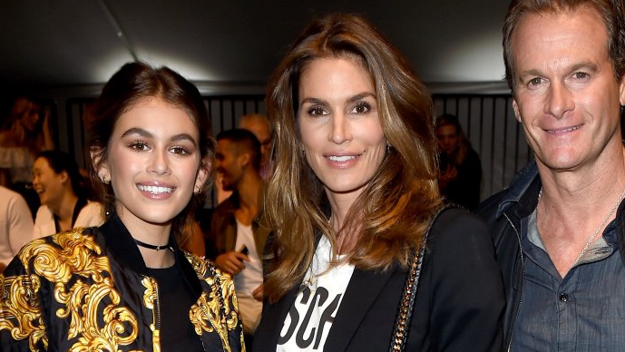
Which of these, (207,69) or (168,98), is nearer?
(168,98)

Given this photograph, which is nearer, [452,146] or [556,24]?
[556,24]

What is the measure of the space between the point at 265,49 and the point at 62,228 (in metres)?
5.38

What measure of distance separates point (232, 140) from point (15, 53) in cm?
660

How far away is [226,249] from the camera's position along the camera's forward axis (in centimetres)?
372

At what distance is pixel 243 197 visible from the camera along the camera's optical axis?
3.85 metres

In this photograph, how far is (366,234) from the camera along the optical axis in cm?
156

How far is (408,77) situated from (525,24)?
12.9 inches

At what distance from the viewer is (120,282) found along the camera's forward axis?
5.34ft

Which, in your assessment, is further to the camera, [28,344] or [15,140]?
[15,140]

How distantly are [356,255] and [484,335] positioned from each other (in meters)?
0.39

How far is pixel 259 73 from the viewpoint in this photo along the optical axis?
355 inches

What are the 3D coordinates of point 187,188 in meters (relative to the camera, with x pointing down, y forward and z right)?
(0.04, 1.74, -0.35)

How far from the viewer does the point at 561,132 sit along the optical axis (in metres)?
1.45

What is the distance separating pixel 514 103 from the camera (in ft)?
5.37

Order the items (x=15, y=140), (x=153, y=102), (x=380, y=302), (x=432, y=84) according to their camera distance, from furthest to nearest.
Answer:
(x=432, y=84)
(x=15, y=140)
(x=153, y=102)
(x=380, y=302)

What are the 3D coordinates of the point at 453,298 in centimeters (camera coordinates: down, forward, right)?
(28, 132, 32)

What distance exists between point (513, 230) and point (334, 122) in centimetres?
59

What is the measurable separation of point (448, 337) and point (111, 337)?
0.83 m

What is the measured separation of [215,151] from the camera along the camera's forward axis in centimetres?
191

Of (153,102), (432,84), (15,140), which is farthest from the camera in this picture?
(432,84)

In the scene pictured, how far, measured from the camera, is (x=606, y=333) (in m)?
1.40

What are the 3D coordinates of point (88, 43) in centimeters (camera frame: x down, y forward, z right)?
(-192, 908, -323)
